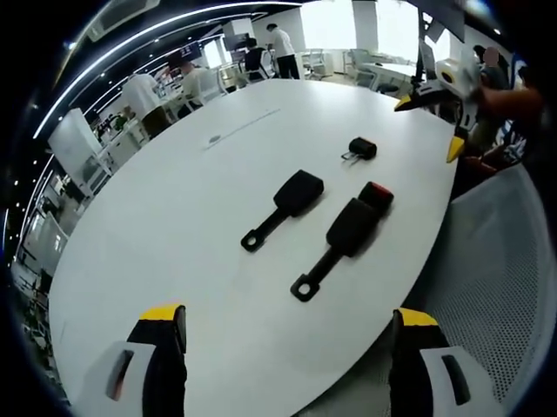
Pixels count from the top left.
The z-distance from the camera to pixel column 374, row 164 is 0.343 meters.
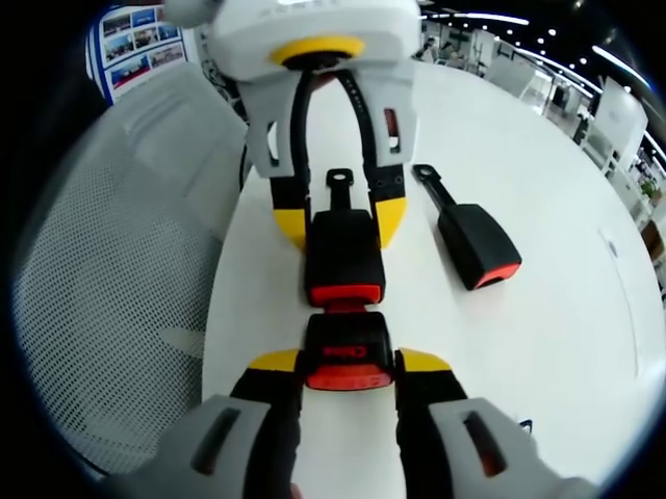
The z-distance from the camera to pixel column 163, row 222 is 0.153 meters.
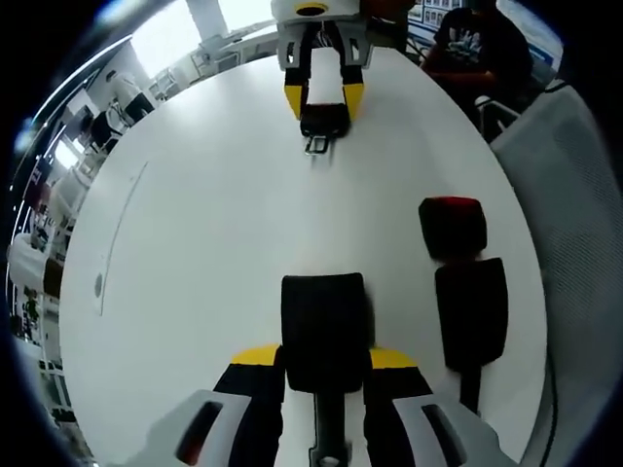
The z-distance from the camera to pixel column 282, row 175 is 0.195 meters.
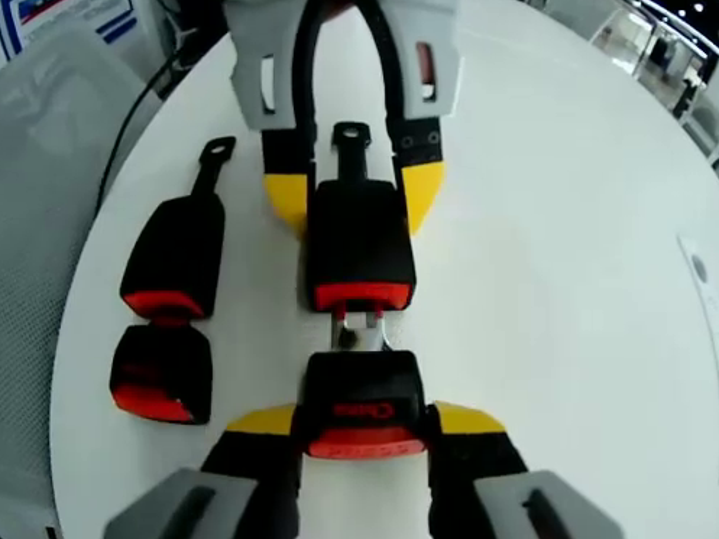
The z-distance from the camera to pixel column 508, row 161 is 0.222 meters.
